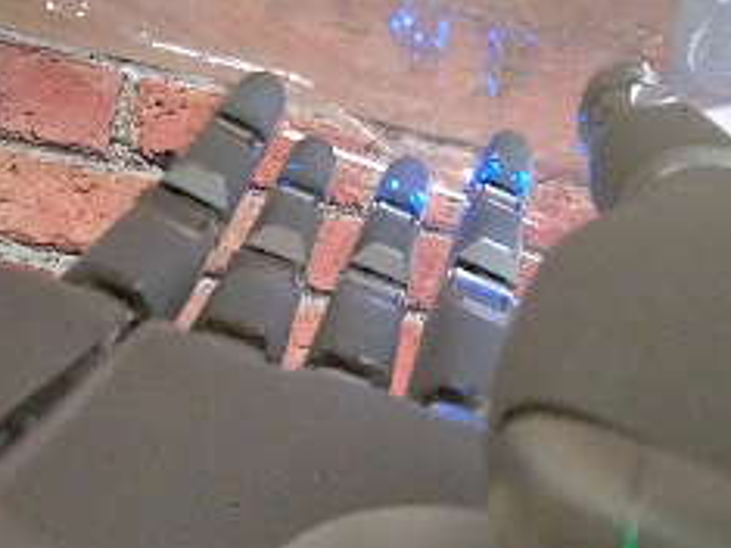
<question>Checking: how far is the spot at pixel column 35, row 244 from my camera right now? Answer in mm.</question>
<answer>489 millimetres</answer>
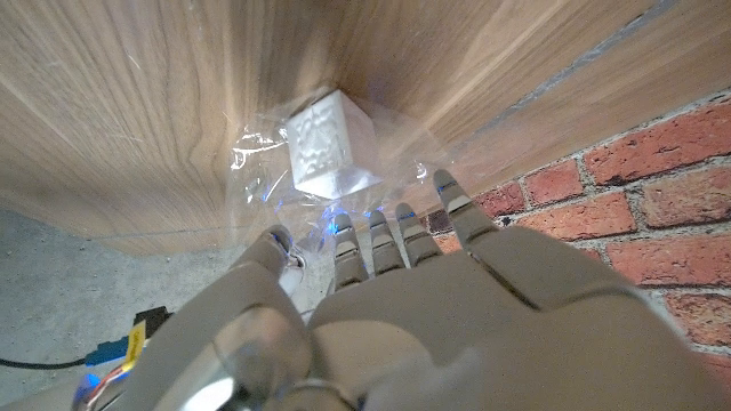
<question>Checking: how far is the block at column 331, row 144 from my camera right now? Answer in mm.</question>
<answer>166 millimetres</answer>
